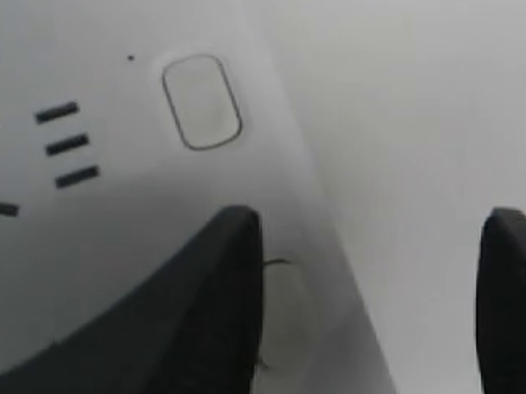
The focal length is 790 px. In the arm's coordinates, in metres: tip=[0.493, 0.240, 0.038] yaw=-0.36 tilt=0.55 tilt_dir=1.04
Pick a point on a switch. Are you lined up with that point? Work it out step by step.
Switch: pixel (197, 86)
Going straight down, the gripper lands at: (350, 293)
Gap right in the picture ≈ -0.030 m
Gap up in the picture ≈ 0.038 m
Picture right, in the arm's axes = (cos(yaw), sin(yaw)) = (cos(-0.36), sin(-0.36)) = (0.936, -0.352)
Picture up, in the arm's axes = (-sin(yaw), cos(yaw)) = (0.352, 0.936)
Move = gap right · picture right + gap up · picture up = -0.030 · (0.936, -0.352) + 0.038 · (0.352, 0.936) = (-0.015, 0.046) m
New position = tip + move = (0.493, 0.240) + (-0.015, 0.046) = (0.478, 0.286) m
Length of the move = √((-0.015)² + 0.046²) = 0.048 m
Lined up (within 0.02 m)? 0.048 ≥ 0.02, so no
